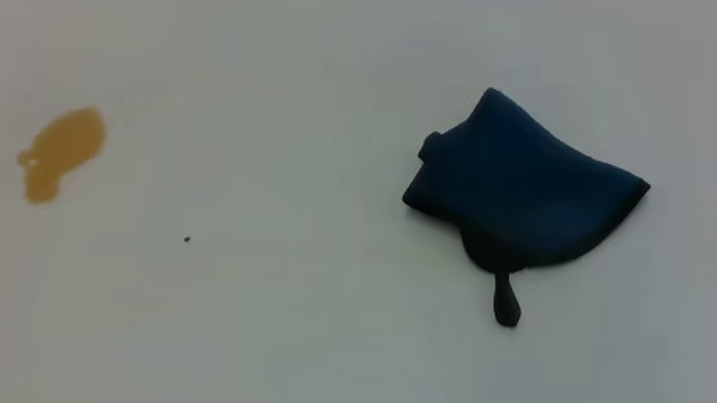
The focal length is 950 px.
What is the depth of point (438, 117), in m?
0.639
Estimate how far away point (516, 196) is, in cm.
58.3
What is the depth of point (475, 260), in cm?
57.3
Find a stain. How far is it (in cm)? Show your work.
Location: (71, 141)
Endpoints: (25, 188), (99, 114)
Size in the image = √((99 - 25)² + (188 - 114)²) = 105 px
Actual size ≈ 7.4 cm
Distance from the camera = focal length × actual size / size in the image = 950 × 7.4 / 105 = 67.0 cm
